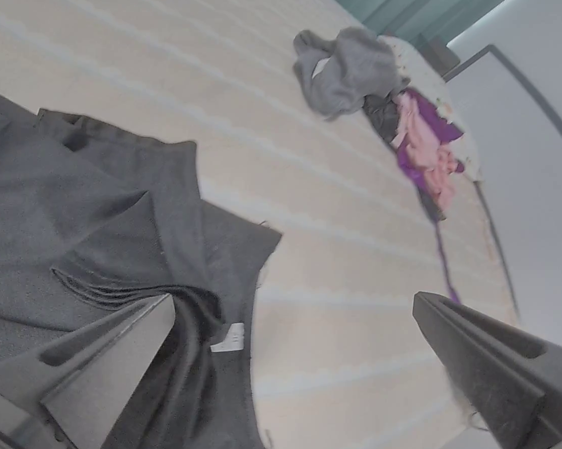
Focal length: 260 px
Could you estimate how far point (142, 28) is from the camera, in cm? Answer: It's 22 cm away.
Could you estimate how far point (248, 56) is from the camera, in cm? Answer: It's 32 cm away.
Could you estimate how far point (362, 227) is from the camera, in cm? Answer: It's 34 cm away.
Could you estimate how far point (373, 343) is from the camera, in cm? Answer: It's 28 cm away.
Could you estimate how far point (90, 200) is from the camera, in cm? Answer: It's 15 cm away.
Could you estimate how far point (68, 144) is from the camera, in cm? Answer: It's 14 cm away.
